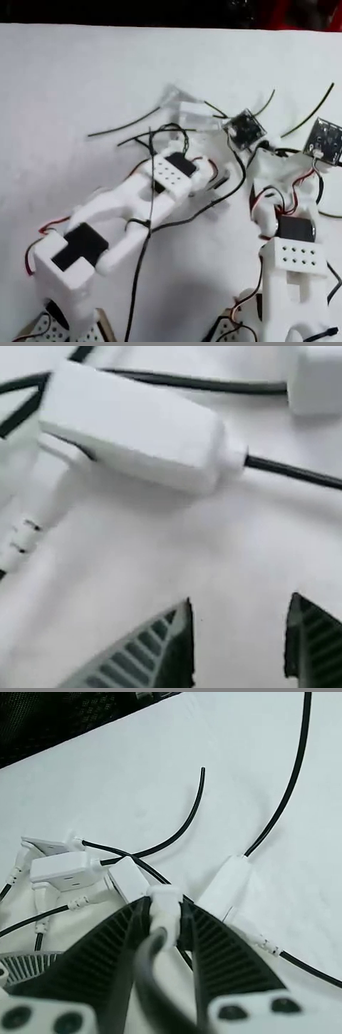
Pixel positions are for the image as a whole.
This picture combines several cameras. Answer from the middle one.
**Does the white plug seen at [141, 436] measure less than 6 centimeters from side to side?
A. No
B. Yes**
B

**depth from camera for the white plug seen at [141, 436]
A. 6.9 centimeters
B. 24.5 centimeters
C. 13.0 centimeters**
C

